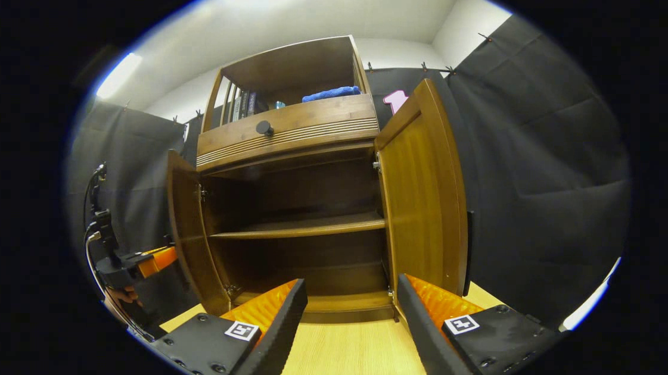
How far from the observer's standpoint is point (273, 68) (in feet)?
2.138

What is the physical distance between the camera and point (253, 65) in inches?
24.08

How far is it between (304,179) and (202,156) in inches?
19.56

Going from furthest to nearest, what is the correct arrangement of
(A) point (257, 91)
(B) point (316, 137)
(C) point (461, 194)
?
(A) point (257, 91), (B) point (316, 137), (C) point (461, 194)

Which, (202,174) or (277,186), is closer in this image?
(202,174)

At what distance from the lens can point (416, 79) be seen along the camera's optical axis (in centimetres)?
106.6

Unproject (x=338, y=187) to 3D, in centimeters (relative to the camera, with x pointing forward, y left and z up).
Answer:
(91.8, -2.3, 0.2)

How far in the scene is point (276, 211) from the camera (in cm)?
91.2

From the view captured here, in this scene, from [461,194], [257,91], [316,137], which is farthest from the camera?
[257,91]

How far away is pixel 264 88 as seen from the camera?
31.51 inches

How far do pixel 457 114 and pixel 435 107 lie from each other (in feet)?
3.670

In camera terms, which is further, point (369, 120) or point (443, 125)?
point (369, 120)

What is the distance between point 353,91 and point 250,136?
1.229 feet

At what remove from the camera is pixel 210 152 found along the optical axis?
0.538 m

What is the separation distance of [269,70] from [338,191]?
2.414ft

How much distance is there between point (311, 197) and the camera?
91.8cm

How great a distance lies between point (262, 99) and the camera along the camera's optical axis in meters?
0.887

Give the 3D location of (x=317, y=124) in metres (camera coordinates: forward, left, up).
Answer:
(0.534, 0.051, 0.212)

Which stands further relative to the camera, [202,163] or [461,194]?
[202,163]

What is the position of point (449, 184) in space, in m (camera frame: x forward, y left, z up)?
(0.188, -0.129, 0.005)

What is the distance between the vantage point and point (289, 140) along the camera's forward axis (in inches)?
21.03

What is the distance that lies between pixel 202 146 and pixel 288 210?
0.531 meters

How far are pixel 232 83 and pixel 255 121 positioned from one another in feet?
1.469
